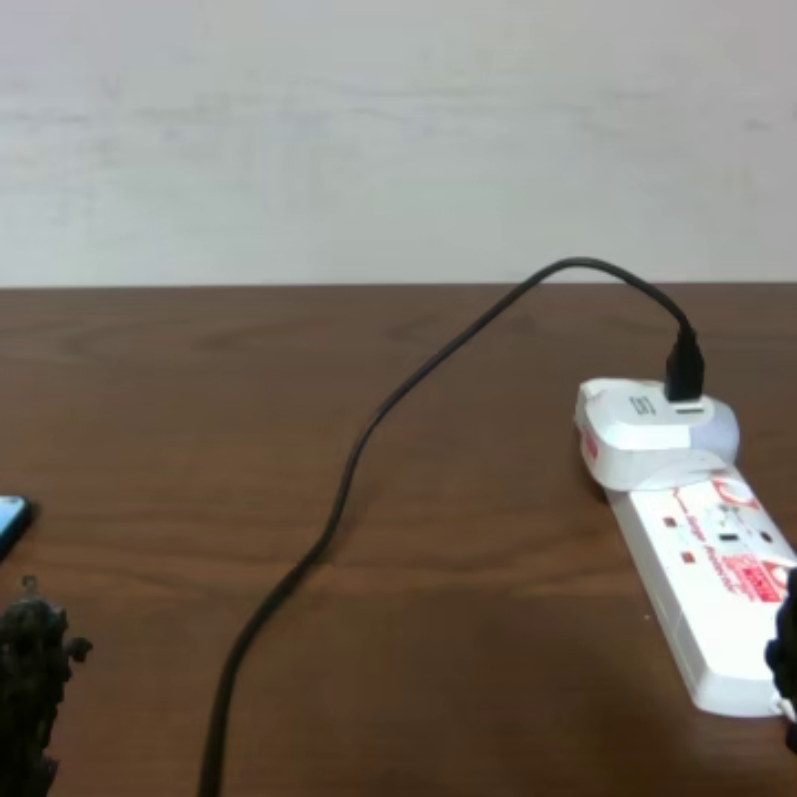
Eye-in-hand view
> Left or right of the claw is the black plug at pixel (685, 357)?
right
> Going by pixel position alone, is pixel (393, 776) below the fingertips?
yes
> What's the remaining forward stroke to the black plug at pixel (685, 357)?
around 0.238 metres
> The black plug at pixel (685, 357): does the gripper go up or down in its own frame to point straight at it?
down
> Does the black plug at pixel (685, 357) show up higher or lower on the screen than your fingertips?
higher
